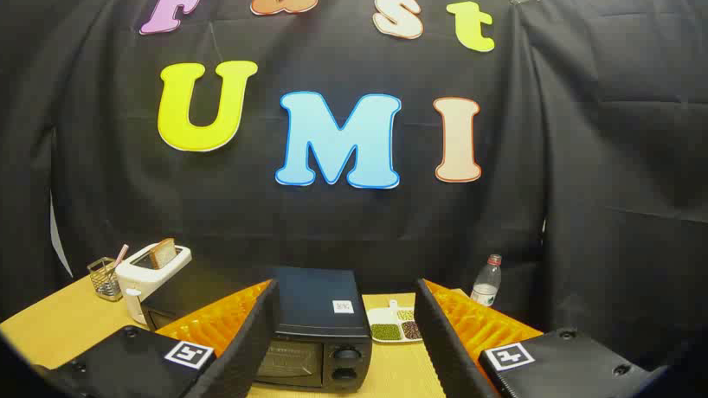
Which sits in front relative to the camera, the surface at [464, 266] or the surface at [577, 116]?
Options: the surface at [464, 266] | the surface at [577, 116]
the surface at [577, 116]
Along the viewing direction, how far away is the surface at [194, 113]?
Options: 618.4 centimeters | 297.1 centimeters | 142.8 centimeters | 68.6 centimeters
68.6 centimeters
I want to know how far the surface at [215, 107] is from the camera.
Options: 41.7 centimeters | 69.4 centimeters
69.4 centimeters
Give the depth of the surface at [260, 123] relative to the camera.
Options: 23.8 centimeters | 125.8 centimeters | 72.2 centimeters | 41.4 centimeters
72.2 centimeters
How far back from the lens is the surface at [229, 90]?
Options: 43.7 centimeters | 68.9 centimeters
68.9 centimeters
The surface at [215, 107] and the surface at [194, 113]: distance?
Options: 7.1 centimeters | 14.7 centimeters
7.1 centimeters
